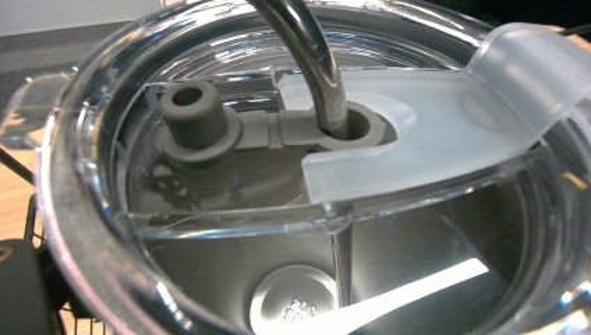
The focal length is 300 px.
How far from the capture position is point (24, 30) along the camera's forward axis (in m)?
1.290

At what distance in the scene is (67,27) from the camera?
1330 mm

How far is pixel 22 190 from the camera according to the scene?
22.8 cm

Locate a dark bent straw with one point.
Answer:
[307, 56]

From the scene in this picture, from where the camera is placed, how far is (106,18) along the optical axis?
1.357 meters

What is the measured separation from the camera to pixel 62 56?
129.5 centimetres

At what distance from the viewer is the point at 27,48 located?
4.333ft

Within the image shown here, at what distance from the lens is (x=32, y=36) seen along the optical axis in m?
1.313

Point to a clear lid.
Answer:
(105, 231)

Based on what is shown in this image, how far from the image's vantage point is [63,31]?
1.337 metres

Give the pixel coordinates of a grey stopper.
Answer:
[191, 116]
